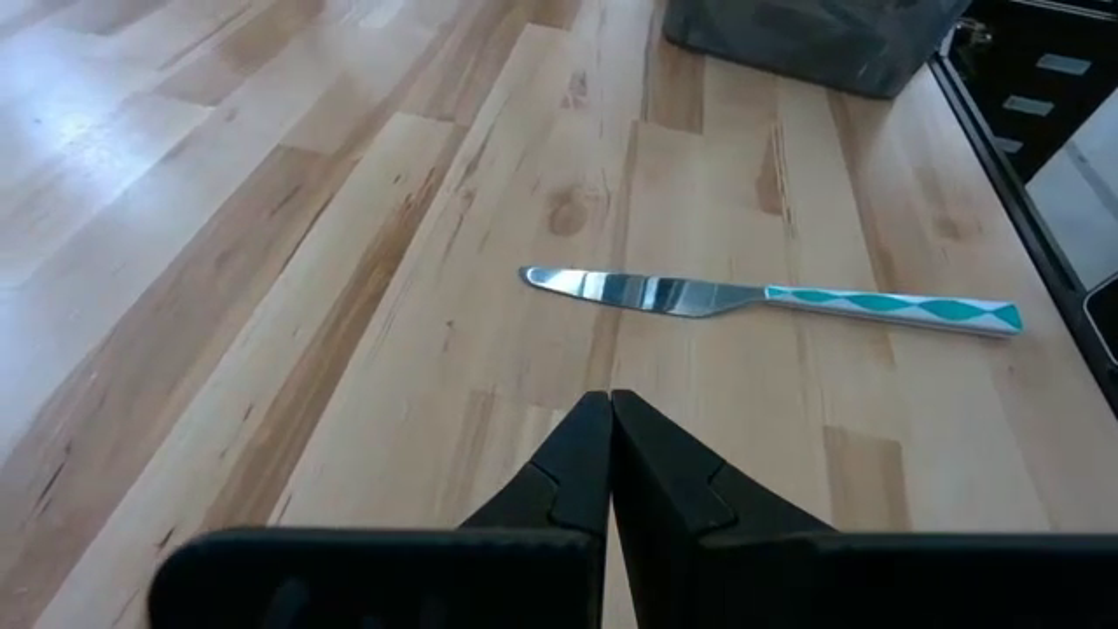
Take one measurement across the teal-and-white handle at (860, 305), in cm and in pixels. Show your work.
Actual span ≈ 11.9 cm
Edge pixels: (766, 297), (1020, 320)
Span in the image = √((1020 - 766)² + (320 - 297)²) = 255 px
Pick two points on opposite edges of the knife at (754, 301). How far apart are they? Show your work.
Actual span ≈ 22.4 cm
Edge pixels: (534, 285), (1020, 322)
Span in the image = √((1020 - 534)² + (322 - 285)²) = 487 px
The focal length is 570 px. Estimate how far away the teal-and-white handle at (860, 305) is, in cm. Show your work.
Distance from the camera = focal length · actual span / span in the image = 570 · 11.9 / 255 = 26.6 cm
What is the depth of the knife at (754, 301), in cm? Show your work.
Distance from the camera = focal length · actual span / span in the image = 570 · 22.4 / 487 = 26.2 cm
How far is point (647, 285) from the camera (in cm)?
25.5
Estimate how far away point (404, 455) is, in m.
0.192
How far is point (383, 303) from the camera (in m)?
0.232
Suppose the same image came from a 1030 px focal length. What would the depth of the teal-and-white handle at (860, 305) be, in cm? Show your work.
Distance from the camera = focal length · actual span / span in the image = 1030 · 11.9 / 255 = 48.1 cm
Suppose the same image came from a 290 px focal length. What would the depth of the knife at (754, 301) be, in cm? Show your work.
Distance from the camera = focal length · actual span / span in the image = 290 · 22.4 / 487 = 13.3 cm
